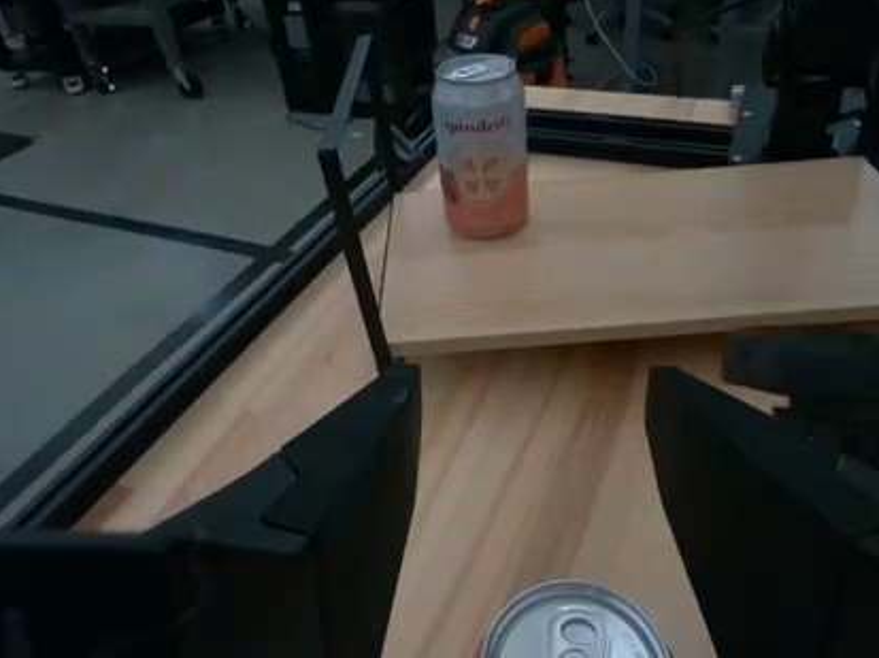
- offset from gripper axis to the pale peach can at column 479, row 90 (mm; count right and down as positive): [-10, -18]
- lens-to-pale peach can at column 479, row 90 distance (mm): 454
